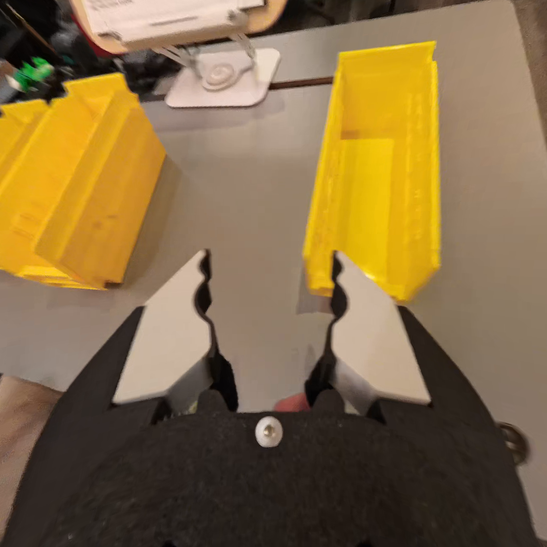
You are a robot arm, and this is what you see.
(1) What's the as-the-crow-flies distance from the table near (242, 207) to the point at (275, 385), in cm? Reply in plain English.
Solution: Straight-line distance, the table near (242, 207) to the point at (275, 385): 26.0 centimeters.
(2) Tell me the distance between the camera and the table near (242, 207). (Unit: cm) Answer in a sentence.
Solution: The estimated depth of the table near (242, 207) from the camera is 36.4 centimeters.
(3) how far away is the point at (8, 490) from the point at (523, 84)
(Unit: cm) Answer in a sentence.
Solution: distance from the point at (523, 84) to the point at (8, 490) is roughly 94.1 centimeters
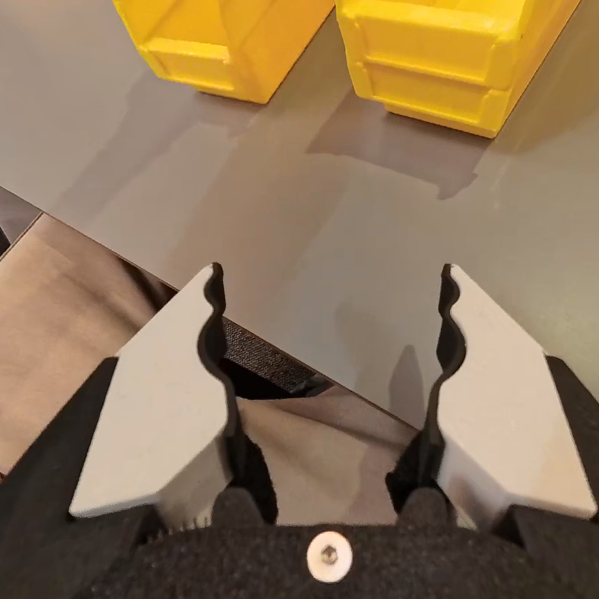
(4) What's the as-the-crow-flies distance from the point at (12, 352) to the point at (253, 76), in cm? Reply in plain English.
Solution: Straight-line distance, the point at (12, 352) to the point at (253, 76): 30.3 centimeters.
(5) Tell me the distance between the camera and the grey table near (516, 265). (Unit: cm) Answer in a sentence.
Solution: The estimated depth of the grey table near (516, 265) from the camera is 18.9 centimeters.
(6) how far away is the single yellow bin near (219, 2) from the grey table near (516, 265)
(Unit: cm) Answer in a sentence.
Solution: distance from the grey table near (516, 265) to the single yellow bin near (219, 2) is roughly 23.5 centimeters
